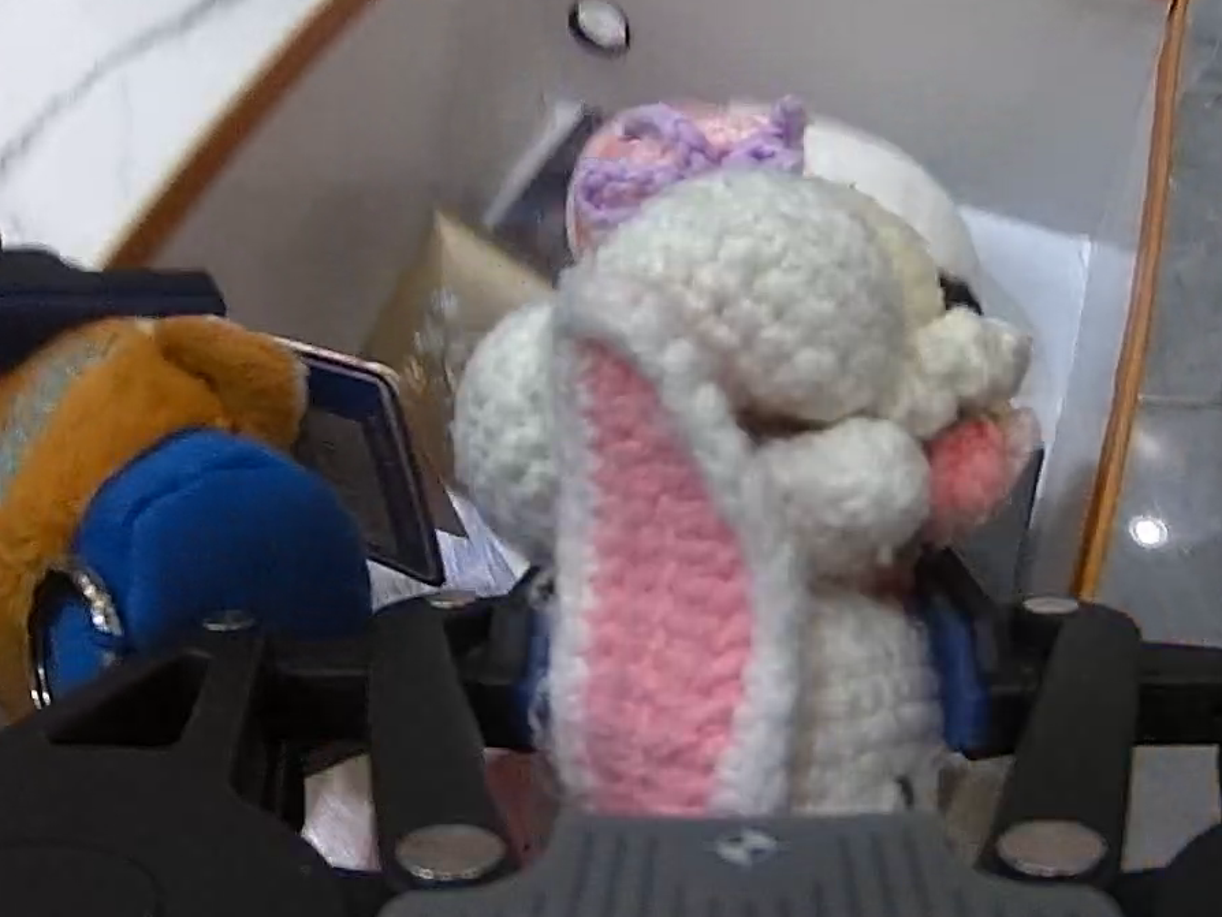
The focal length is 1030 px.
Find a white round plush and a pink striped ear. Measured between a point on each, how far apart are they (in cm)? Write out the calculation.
White round plush: pixel (774, 271), depth ≈ 9.6 cm
Pink striped ear: pixel (675, 634), depth ≈ 8.7 cm
Offset in the image plane ≈ 3.4 cm
Depth offset = 9.6 − 8.7 = 0.9 cm
Total distance = √(offset in the image plane² + depth offset²) = √(3.4² + 0.9²) = 3.5 cm
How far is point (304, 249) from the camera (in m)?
0.262
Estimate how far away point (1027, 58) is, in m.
0.280
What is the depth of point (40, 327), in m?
0.125
